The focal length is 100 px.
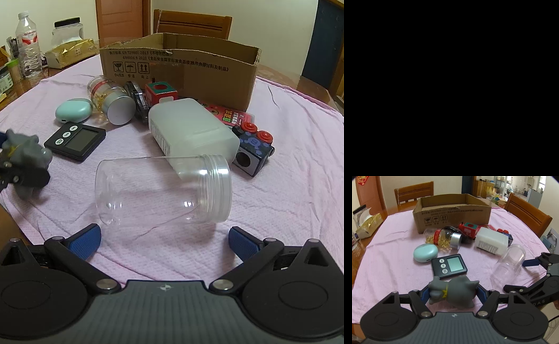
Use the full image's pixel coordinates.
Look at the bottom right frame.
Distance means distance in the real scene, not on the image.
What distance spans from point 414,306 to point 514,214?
76.6 centimetres

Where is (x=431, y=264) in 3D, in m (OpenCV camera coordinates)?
(-0.051, 0.004, 0.212)

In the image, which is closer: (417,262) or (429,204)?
(417,262)

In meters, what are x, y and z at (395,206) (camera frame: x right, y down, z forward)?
(-0.441, -0.423, 0.528)

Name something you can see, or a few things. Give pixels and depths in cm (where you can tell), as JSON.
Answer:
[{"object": "black timer", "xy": [450, 265], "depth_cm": 20.2}, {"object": "open cardboard box", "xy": [453, 213], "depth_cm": 26.1}, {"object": "mint case", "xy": [425, 253], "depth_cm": 20.6}, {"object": "gold tissue pack", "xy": [369, 226]}, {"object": "capsule jar", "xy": [445, 238], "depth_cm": 21.8}, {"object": "white bottle", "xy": [491, 240], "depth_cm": 21.9}]

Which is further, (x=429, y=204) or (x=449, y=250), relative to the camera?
(x=429, y=204)

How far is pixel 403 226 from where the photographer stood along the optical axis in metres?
0.320

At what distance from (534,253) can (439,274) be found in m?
0.324

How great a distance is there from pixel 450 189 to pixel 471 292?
225.6cm

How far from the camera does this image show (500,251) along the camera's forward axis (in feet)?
0.715

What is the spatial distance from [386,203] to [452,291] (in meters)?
2.509

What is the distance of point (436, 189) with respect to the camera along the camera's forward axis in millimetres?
1604

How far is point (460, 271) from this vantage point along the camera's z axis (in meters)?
0.196

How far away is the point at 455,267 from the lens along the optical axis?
200mm

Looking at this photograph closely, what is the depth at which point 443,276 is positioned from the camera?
0.608 ft

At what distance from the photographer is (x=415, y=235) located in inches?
11.02

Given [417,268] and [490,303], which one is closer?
[490,303]

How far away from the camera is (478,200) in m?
0.336
